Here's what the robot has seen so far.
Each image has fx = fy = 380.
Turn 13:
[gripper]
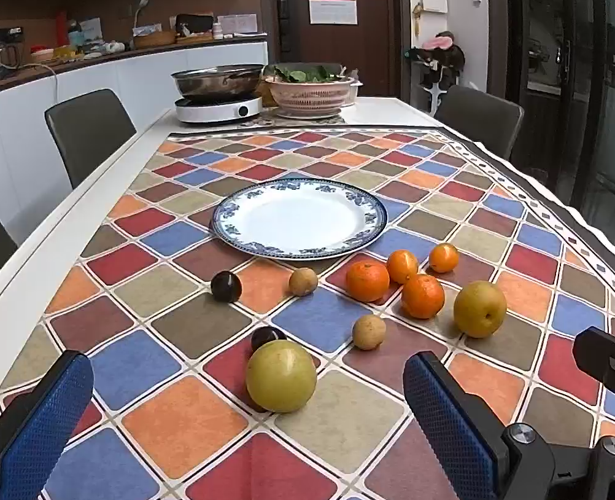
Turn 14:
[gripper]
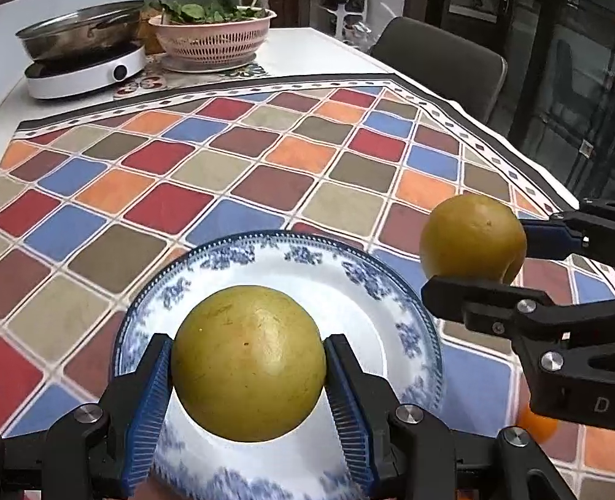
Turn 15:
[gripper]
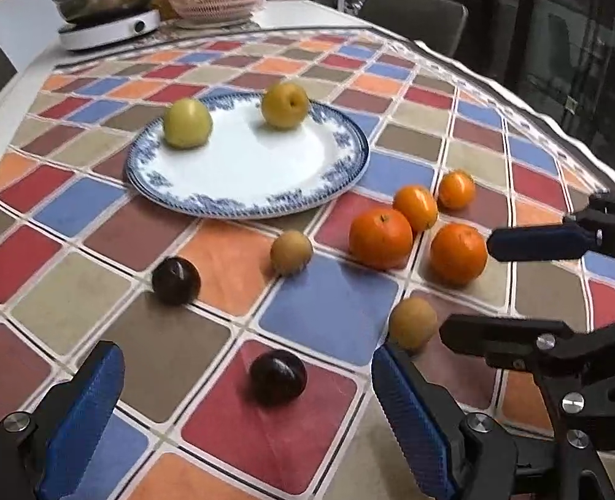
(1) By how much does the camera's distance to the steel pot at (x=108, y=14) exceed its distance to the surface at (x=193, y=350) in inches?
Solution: It's 16.7in farther away.
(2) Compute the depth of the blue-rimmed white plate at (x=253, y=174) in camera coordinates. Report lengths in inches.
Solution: Estimated at 12.2in.
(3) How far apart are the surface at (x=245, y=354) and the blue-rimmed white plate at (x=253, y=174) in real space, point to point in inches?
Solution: Roughly 6.5in.
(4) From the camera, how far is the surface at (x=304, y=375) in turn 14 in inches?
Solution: Roughly 3.9in from the viewpoint.
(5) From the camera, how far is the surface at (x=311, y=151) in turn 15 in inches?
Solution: 13.4in, roughly.
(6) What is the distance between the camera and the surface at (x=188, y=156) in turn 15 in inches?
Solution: Its depth is about 12.7in.
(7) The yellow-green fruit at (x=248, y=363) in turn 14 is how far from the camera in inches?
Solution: Depth: 3.6in.
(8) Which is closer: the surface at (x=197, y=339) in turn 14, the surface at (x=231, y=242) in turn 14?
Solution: It's the surface at (x=197, y=339) in turn 14.
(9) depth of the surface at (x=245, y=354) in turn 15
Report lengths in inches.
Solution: Somewhere near 7.7in.
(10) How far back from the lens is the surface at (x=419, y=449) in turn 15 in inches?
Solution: The depth is 3.3in.
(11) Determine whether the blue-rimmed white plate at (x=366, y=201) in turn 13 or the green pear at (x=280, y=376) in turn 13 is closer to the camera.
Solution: The green pear, I think.
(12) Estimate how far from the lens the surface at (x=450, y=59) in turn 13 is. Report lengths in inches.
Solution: Looks like 79.5in.
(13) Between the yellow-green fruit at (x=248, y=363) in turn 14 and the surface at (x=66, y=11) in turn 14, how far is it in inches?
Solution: Around 74.5in.
